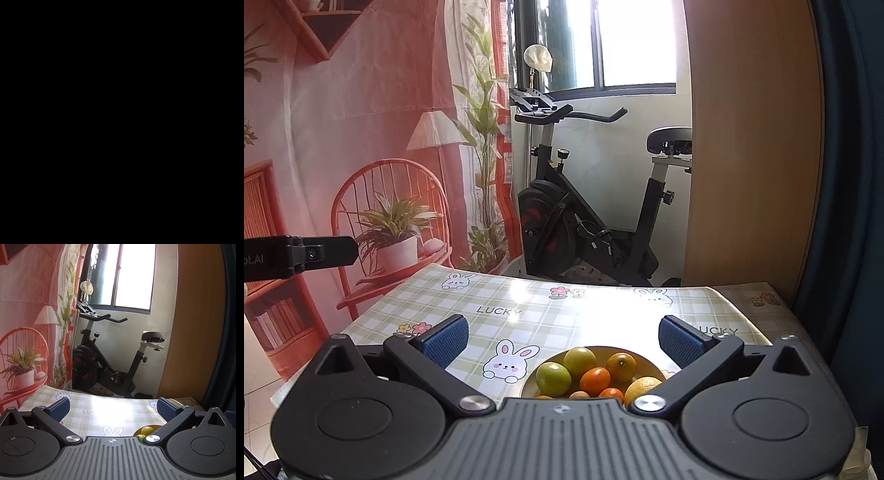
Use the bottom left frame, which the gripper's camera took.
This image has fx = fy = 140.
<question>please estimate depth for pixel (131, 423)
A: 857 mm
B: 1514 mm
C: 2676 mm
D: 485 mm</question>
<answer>D</answer>
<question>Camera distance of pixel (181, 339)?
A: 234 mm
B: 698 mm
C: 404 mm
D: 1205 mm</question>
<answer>B</answer>
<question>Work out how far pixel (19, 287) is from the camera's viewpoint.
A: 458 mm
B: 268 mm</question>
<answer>A</answer>
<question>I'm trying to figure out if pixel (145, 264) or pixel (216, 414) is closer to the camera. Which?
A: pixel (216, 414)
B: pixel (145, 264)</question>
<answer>A</answer>
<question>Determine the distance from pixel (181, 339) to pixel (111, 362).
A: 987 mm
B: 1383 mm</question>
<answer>A</answer>
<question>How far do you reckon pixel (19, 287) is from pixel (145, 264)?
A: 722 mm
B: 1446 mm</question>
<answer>B</answer>
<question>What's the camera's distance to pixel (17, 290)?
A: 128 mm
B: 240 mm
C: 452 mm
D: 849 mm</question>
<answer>C</answer>
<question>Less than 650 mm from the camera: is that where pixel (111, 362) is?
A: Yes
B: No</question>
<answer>B</answer>
